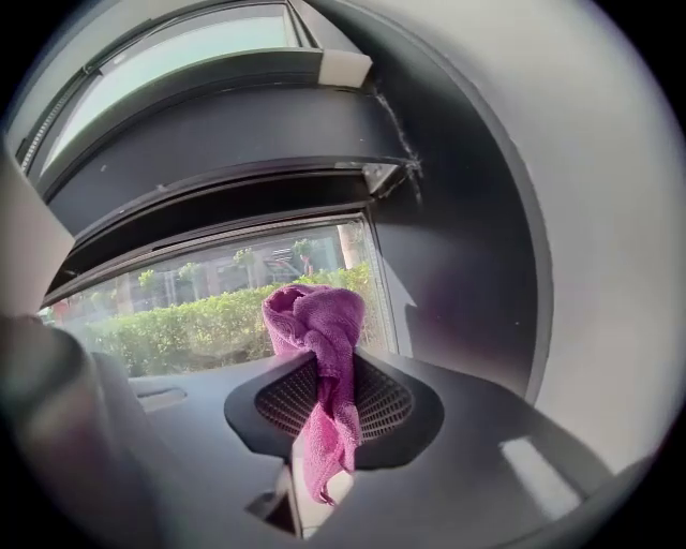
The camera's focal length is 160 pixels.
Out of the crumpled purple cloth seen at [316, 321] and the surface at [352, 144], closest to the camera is the surface at [352, 144].
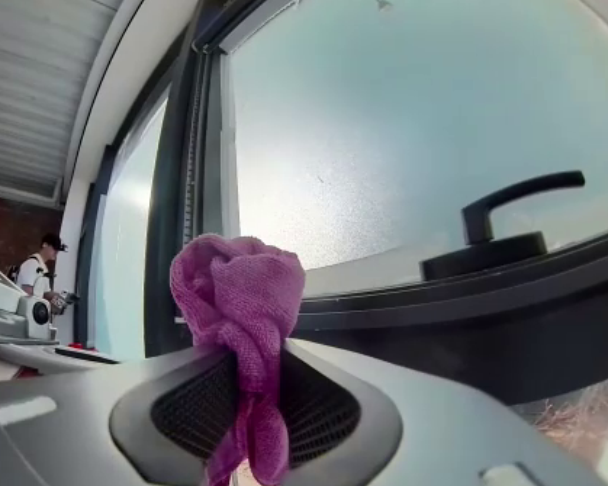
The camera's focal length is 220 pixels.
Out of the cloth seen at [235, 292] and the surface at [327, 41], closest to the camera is the cloth seen at [235, 292].
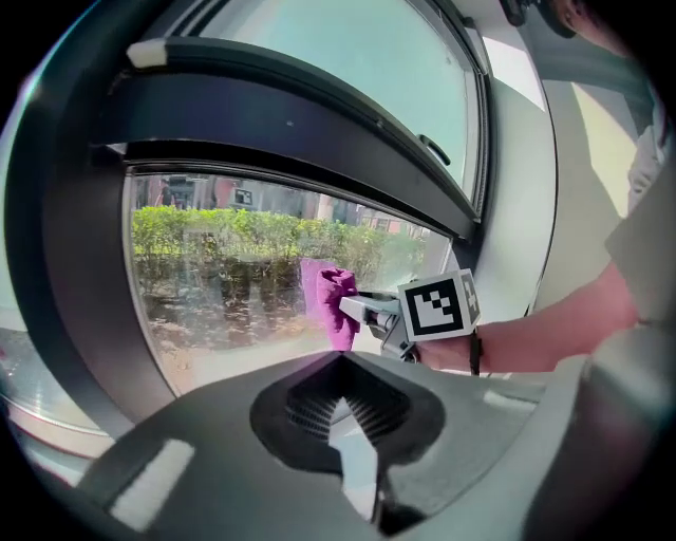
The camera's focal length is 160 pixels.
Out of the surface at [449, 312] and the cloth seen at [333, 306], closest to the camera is the surface at [449, 312].
